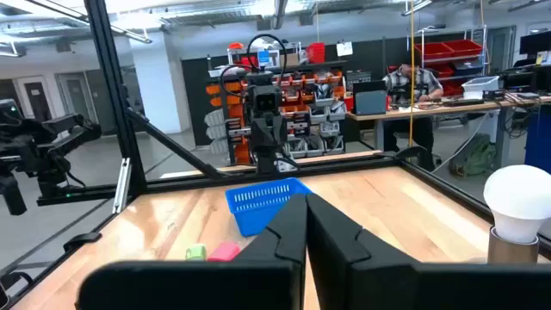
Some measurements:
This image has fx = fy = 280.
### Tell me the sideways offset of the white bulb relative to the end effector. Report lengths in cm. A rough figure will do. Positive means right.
+22

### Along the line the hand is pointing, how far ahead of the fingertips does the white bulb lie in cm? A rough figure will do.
14

